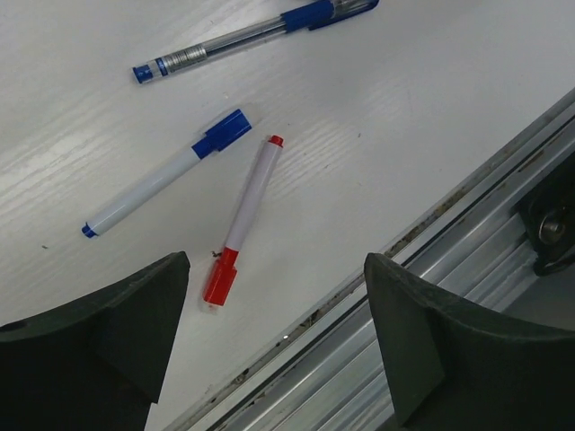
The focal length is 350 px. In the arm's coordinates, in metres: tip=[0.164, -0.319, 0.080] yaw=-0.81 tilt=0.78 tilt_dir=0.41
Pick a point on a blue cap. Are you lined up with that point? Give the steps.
Blue cap: at (234, 126)
Going straight down, the gripper lands at: (244, 229)
Error right in the image ≈ -0.006 m
Error up in the image ≈ 0.059 m
Image right, in the arm's axes = (cos(yaw), sin(yaw)) = (cos(-0.81), sin(-0.81)) = (0.689, -0.724)
Image up, in the arm's axes = (-sin(yaw), cos(yaw)) = (0.724, 0.689)
Move = error right · image right + error up · image up = -0.006 · (0.689, -0.724) + 0.059 · (0.724, 0.689) = (0.039, 0.045) m
Target = tip + move = (0.164, -0.319) + (0.039, 0.045) = (0.203, -0.274) m
Distance to move = √(0.039² + 0.045²) = 0.060 m
Lined up (within 0.02 m)? 0.060 ≥ 0.02, so no
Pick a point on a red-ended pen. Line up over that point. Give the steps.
Red-ended pen: at (222, 276)
Going straight down, the gripper lands at: (244, 229)
Error right in the image ≈ -0.014 m
Error up in the image ≈ -0.025 m
Image right, in the arm's axes = (cos(yaw), sin(yaw)) = (cos(-0.81), sin(-0.81)) = (0.689, -0.724)
Image up, in the arm's axes = (-sin(yaw), cos(yaw)) = (0.724, 0.689)
Move = error right · image right + error up · image up = -0.014 · (0.689, -0.724) + (-0.025) · (0.724, 0.689) = (-0.028, -0.007) m
Target = tip + move = (0.164, -0.319) + (-0.028, -0.007) = (0.136, -0.326) m
Distance to move = √((-0.028)² + (-0.007)²) = 0.029 m
Lined up before the move (within 0.02 m)? 0.029 ≥ 0.02, so no
